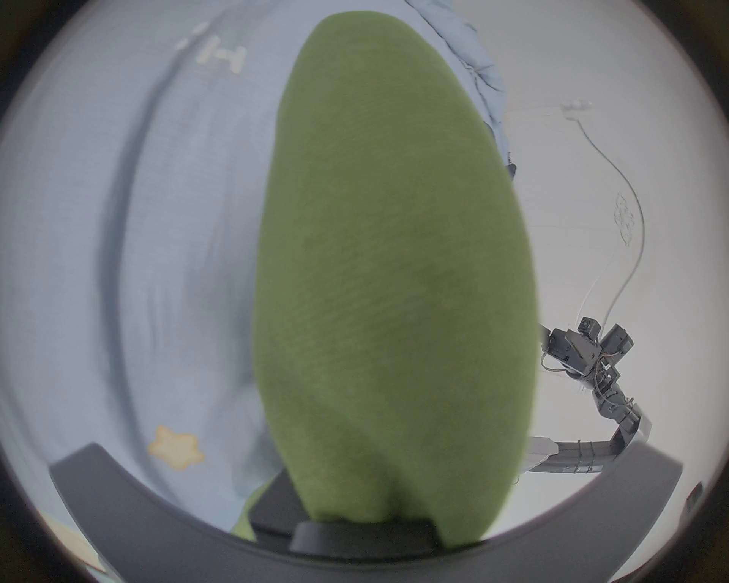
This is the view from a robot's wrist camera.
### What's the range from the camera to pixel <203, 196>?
78 mm.

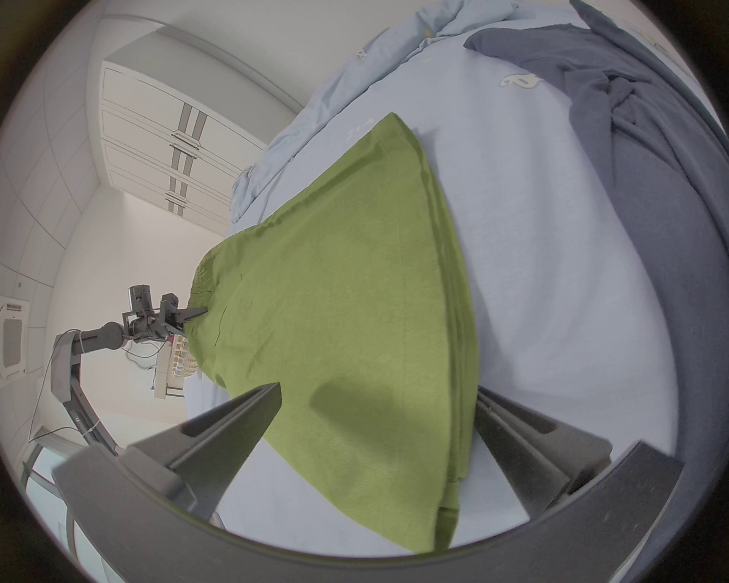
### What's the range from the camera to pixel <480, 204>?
96 mm.

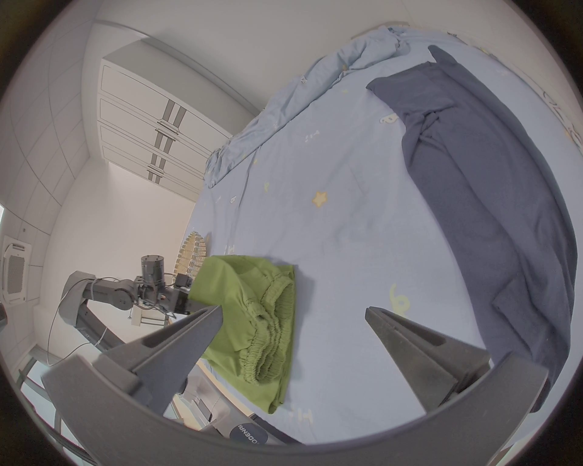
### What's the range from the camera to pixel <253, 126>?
698 mm.

